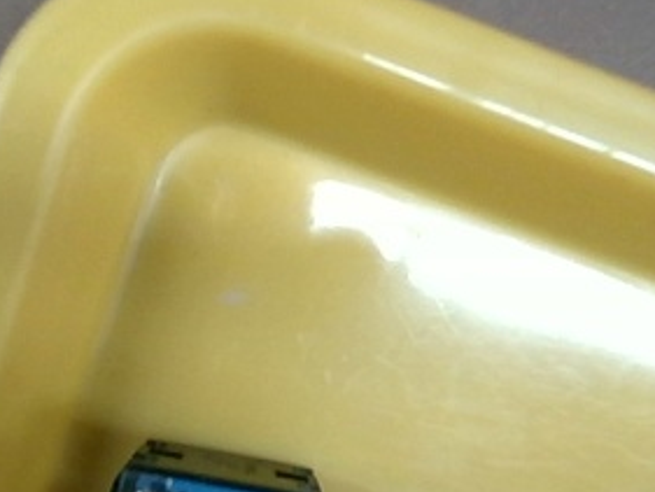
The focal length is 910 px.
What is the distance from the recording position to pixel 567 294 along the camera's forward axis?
17.2cm

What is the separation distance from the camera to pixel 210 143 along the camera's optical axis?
0.545ft

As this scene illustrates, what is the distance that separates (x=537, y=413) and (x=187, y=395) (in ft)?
0.22

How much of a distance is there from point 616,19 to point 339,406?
3.52 inches

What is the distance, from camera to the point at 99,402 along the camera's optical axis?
6.48 inches

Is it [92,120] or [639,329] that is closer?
[92,120]

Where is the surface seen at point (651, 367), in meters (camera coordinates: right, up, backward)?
(0.063, -0.024, -0.173)

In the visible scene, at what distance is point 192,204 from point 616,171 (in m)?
0.07

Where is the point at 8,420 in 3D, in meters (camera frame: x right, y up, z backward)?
(-0.052, -0.028, -0.144)

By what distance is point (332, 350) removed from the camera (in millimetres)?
168

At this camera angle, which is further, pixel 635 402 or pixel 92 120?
pixel 635 402

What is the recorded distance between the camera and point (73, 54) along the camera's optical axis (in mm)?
137

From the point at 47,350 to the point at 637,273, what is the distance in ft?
0.36

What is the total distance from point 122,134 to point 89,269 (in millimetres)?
24

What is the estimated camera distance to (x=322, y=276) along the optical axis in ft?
0.55

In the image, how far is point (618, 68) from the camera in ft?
0.57

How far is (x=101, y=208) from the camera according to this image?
6.00 inches

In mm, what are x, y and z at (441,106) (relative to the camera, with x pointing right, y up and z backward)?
(18, 22, -146)

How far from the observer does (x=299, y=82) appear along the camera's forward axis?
15.0cm

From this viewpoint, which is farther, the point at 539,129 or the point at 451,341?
the point at 451,341

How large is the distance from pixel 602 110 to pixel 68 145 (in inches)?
3.26
